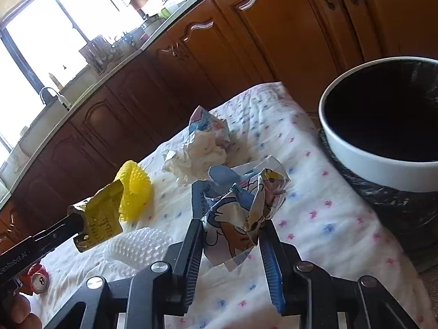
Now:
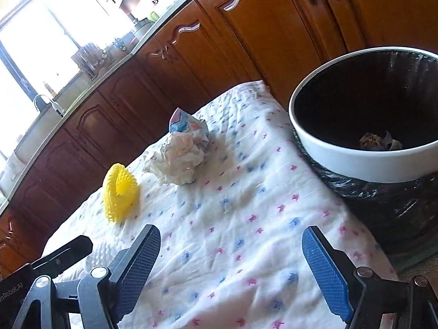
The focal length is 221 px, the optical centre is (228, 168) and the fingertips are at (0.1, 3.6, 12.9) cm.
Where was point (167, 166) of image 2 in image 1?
[189, 166]
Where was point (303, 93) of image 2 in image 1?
[331, 98]
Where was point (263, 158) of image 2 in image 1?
[292, 162]
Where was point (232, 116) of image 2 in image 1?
[254, 117]
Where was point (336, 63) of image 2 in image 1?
[361, 70]
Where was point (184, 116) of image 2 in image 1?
[206, 115]
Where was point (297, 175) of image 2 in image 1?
[329, 181]
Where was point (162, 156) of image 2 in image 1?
[185, 156]
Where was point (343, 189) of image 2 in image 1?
[375, 197]
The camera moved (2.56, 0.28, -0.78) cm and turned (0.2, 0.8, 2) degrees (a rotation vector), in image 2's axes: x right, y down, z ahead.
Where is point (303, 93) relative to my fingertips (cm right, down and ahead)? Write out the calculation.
In image 1: (331, 98)
Lens distortion: too large to triangulate
Depth by eye ~ 23.8 cm
Right of the camera ~ 8.7 cm
Down from the camera ~ -8.8 cm
From the fingertips = (right, down, depth) - fingertips = (8.7, -8.8, 23.8) - (0.1, 3.6, 12.9) = (8.6, -12.4, 10.9) cm
Is that point where the fingertips would close? no
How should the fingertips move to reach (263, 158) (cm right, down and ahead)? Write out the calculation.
In image 1: (292, 162)
Lens distortion: too large to triangulate
Depth by eye ~ 23.3 cm
Right of the camera = (x - centre x) * depth / focal length = (263 - 228) * 23.3 / 221 = 3.7 cm
Down from the camera = (y - centre y) * depth / focal length = (158 - 168) * 23.3 / 221 = -1.1 cm
From the fingertips = (right, down, depth) - fingertips = (3.7, -1.1, 23.3) - (0.1, 3.6, 12.9) = (3.6, -4.7, 10.4) cm
Is that point where the fingertips would close? no
